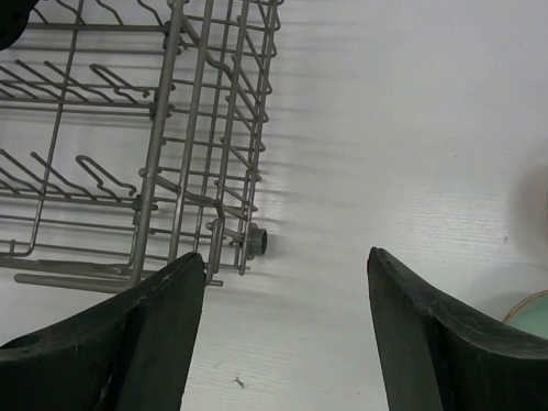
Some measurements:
Input: Tell which is farther away: the spot at 460,109 or the spot at 32,164. Answer in a sentence.
Output: The farther one is the spot at 32,164.
Input: What's the z-distance of the spot at 357,139 from the camera in meters? Roughly is fine. Tell me briefly.
Output: 0.43 m from the camera.
Input: depth of the spot at 495,76
I need it in meters. Roughly is fine. Tell me briefly.
Output: Around 0.42 m.
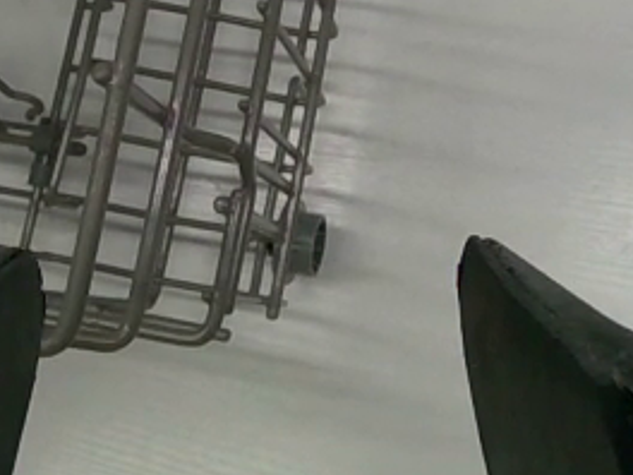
Input: Tell which is farther away: the spot at 533,303 or the spot at 166,440. Answer in a sentence.
Output: The farther one is the spot at 166,440.
Input: What's the z-distance of the spot at 627,445 from the camera in meters? Roughly is fine. Tell me briefly.
Output: 0.08 m from the camera.
Input: depth of the spot at 595,291
I need it in meters. Roughly is fine. Tell me briefly.
Output: Around 0.40 m.
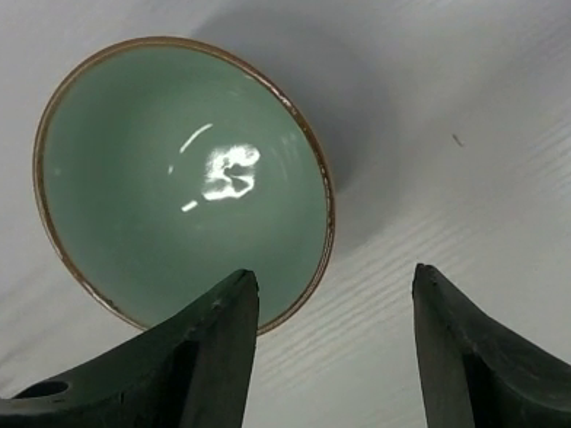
Input: What's the z-distance of the spot at 535,232 from the camera in meters? Roughly is fine. Tell me briefly.
Output: 0.24 m from the camera.
Input: depth of the spot at 421,242
I need it in meters. Roughly is fine. Tell me briefly.
Output: Around 0.26 m.
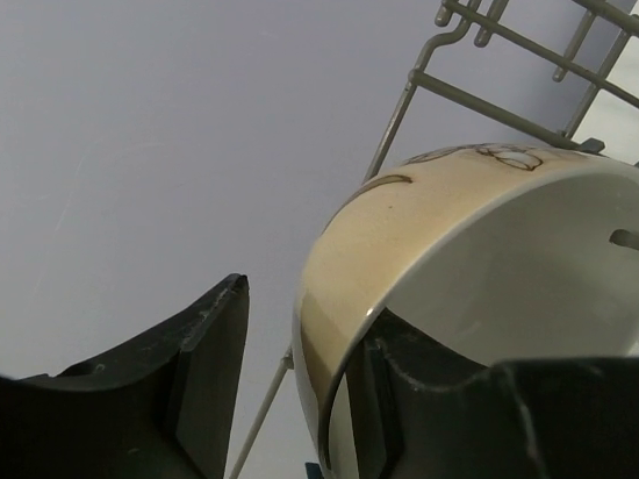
Input: What's the z-distance of the spot at 179,35 from the camera in meters? Roughly is fine. Tell me briefly.
Output: 0.27 m from the camera.
Input: depth of the spot at 379,352
I need it in meters. Roughly is fine. Tell me briefly.
Output: Around 0.08 m.
